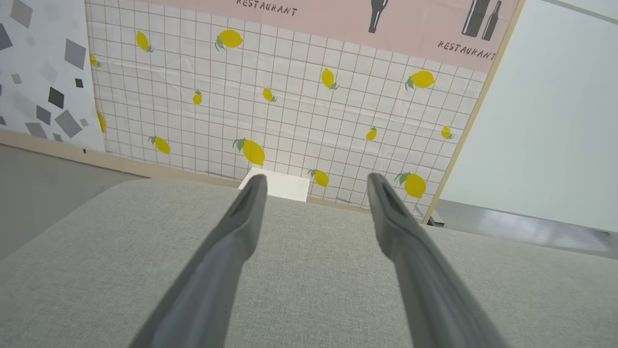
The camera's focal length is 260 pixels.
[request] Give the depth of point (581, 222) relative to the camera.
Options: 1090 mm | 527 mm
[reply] 1090 mm
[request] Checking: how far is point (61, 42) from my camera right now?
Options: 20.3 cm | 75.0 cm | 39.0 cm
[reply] 75.0 cm
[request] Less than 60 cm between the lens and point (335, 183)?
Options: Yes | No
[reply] No
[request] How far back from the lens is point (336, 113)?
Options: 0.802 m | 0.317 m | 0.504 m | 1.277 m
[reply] 0.802 m
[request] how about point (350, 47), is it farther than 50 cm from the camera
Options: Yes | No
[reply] Yes
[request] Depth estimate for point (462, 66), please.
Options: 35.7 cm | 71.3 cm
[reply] 71.3 cm
